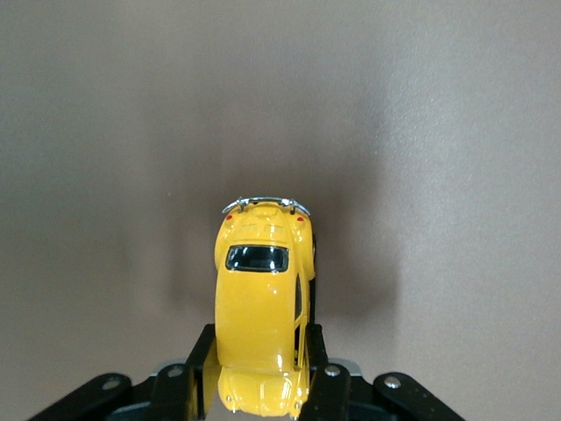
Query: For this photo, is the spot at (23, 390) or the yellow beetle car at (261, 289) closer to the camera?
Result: yellow beetle car at (261, 289)
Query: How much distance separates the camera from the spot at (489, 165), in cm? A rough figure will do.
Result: 15
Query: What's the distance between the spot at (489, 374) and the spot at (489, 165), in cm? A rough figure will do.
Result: 10
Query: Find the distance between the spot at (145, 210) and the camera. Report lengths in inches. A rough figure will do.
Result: 7
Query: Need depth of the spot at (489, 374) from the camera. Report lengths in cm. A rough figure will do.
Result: 16
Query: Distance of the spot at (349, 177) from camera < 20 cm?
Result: Yes
